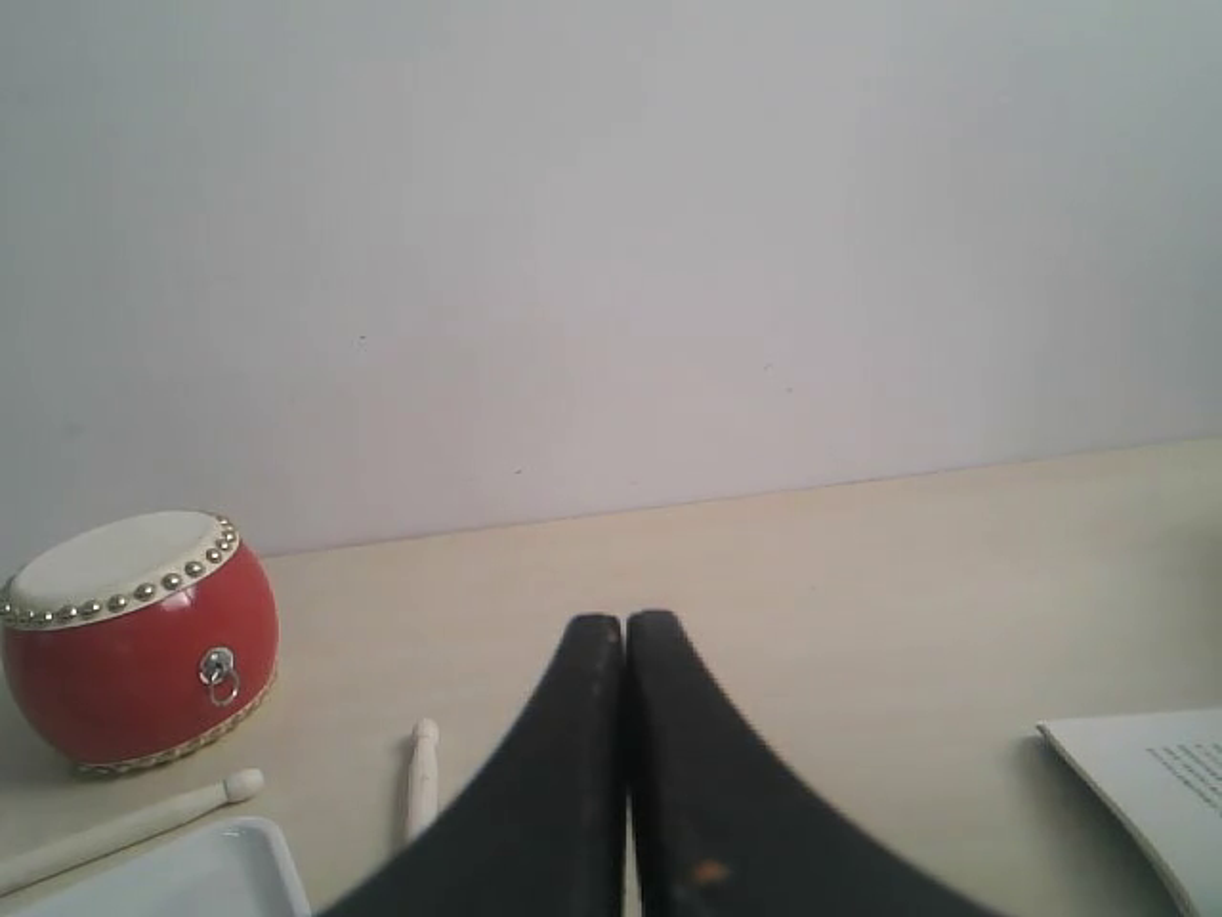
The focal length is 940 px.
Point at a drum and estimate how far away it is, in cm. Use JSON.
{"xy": [142, 631], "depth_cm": 47.5}
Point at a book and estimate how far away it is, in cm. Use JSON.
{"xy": [1152, 765], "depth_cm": 39.4}
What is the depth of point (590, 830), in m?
0.07
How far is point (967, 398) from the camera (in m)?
0.68
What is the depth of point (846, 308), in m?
0.65
